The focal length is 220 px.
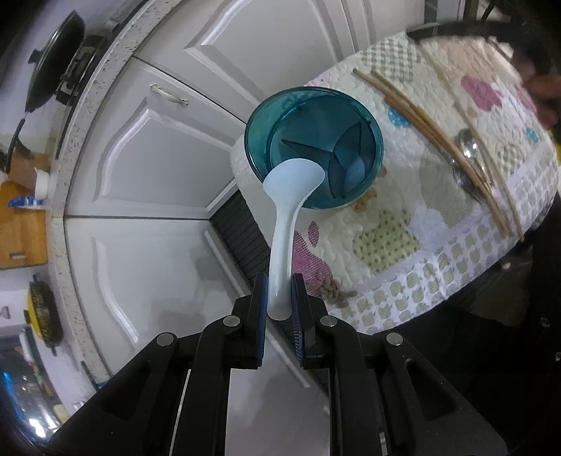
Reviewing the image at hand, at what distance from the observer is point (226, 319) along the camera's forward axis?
0.263ft

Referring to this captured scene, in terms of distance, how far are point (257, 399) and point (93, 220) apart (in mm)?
722

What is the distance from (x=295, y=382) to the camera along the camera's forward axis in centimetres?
68.8

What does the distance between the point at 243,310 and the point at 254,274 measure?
2.717 ft

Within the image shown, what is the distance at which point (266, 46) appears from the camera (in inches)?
14.26

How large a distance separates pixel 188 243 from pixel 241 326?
75.7 centimetres

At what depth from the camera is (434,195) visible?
0.233 m

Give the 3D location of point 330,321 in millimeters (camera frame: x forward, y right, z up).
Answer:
(79, 21, -36)

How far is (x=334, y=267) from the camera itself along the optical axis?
0.296 metres

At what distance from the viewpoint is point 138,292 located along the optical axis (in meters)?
0.470

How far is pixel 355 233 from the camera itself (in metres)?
0.283

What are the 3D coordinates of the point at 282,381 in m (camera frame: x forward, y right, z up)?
(0.647, 0.019, -0.552)

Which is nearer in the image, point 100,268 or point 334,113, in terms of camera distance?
point 334,113

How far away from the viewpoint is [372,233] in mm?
272

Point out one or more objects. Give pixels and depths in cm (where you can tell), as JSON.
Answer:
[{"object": "dark floor grille", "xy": [238, 228], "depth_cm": 92.6}, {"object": "metal spoon", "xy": [468, 147]}, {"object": "white plastic rice spoon", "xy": [284, 218], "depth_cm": 14.5}, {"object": "teal-rimmed floral utensil holder", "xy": [312, 147], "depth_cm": 21.0}, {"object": "black pan", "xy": [53, 63]}]

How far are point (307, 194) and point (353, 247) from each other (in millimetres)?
156

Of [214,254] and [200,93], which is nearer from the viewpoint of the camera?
[200,93]

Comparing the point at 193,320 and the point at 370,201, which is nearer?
the point at 370,201
